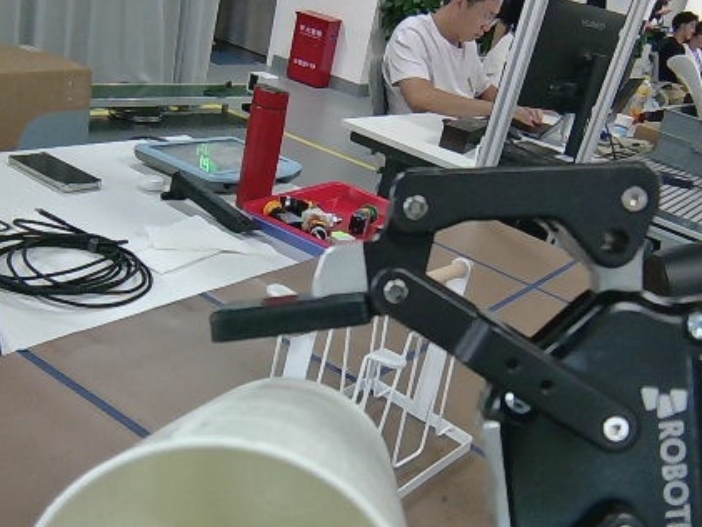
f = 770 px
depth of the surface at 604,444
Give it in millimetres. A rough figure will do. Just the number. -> 169
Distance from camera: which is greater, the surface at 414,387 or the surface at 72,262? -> surface at 72,262
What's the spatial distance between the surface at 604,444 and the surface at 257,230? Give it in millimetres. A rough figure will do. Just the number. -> 1170
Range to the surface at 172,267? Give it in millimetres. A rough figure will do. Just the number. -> 1139
